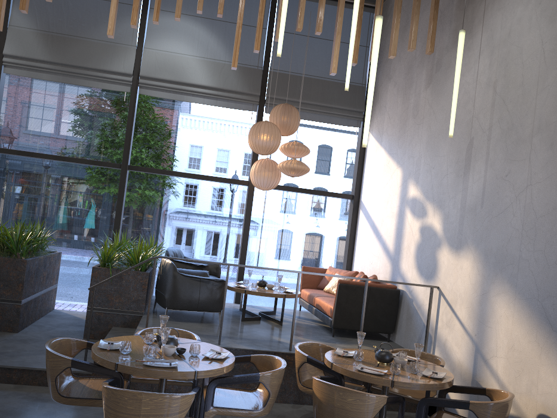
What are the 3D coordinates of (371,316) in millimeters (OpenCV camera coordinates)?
(1182, 1378, 6769)

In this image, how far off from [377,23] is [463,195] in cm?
235

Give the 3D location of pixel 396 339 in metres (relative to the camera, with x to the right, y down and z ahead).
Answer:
(1.52, 1.69, 6.87)

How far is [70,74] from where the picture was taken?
27.3 ft

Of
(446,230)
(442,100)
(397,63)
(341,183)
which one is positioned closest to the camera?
(446,230)

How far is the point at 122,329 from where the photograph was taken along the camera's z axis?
651 centimetres

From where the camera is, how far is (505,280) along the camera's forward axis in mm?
4735

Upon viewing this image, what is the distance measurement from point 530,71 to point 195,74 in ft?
17.6

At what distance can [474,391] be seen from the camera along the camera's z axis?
438cm

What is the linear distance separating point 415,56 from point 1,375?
252 inches

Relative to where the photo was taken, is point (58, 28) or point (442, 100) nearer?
point (442, 100)

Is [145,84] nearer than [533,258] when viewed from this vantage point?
No

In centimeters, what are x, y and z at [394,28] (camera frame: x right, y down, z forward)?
(137, -213, 631)

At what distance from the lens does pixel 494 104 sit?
5298 mm

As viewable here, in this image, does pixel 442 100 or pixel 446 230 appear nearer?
pixel 446 230

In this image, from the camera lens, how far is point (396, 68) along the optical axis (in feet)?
26.7

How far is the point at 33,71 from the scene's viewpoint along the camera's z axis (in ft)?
27.1

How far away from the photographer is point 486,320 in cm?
494

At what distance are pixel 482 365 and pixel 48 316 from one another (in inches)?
230

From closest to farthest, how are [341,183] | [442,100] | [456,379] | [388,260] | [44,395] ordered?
[44,395] < [456,379] < [442,100] < [388,260] < [341,183]

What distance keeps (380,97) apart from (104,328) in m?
5.50

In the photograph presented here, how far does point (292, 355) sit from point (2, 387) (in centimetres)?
285

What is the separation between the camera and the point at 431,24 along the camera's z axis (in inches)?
252
